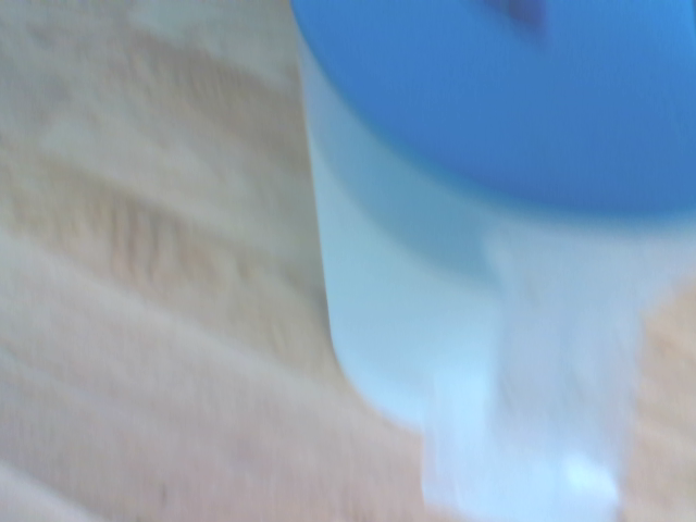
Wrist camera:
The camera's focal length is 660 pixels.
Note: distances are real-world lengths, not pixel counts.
So how far is the spot at pixel 278,295 from the spot at pixel 258,446? Tell me briefly. Estimated: 79 mm.
Quick one: depth of the spot at pixel 210,218? Tell me briefly. Depth: 371 mm.
Roughly how far is the spot at pixel 115,283 from the spot at pixel 210,218 in the actual scene? Tell me briefly. Best guess: 61 mm.
Checking: how far is the spot at pixel 543,39 from my camera right now? Tell me briefly. About 119 mm from the camera.
Taking depth into account, what's the distance between the spot at pixel 319,345 and the spot at pixel 543,39? Tell me briefly. Somewhere around 247 mm.
the depth at the spot at pixel 278,295? Answer in a sentence. It's roughly 355 mm from the lens.
quick check: the spot at pixel 115,283 or the spot at pixel 517,25 closer to cam? Tell me briefly. Should be the spot at pixel 517,25.
Work out how far the spot at pixel 319,345 is from the camera's viewpoint. Answer in a sentence. I'd estimate 345 mm.
